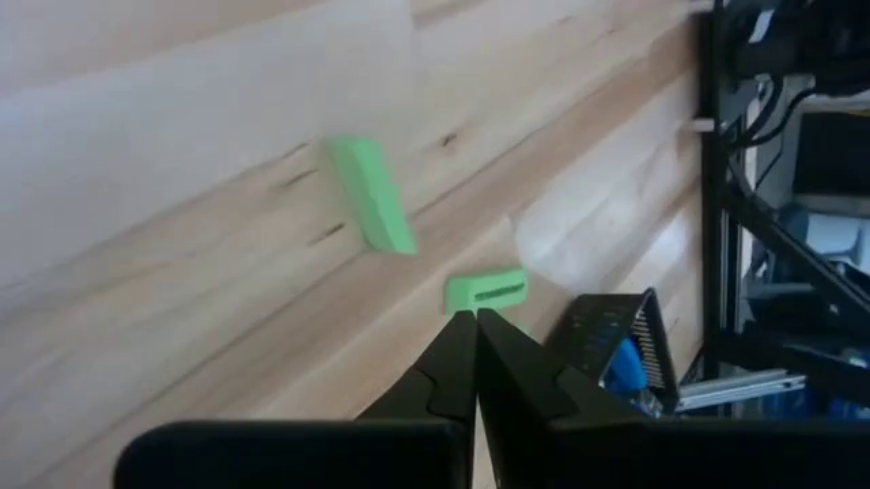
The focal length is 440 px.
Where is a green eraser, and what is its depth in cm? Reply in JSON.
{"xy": [358, 154], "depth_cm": 18.2}
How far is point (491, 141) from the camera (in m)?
0.243
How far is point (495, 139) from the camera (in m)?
0.245
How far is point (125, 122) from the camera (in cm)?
13.4
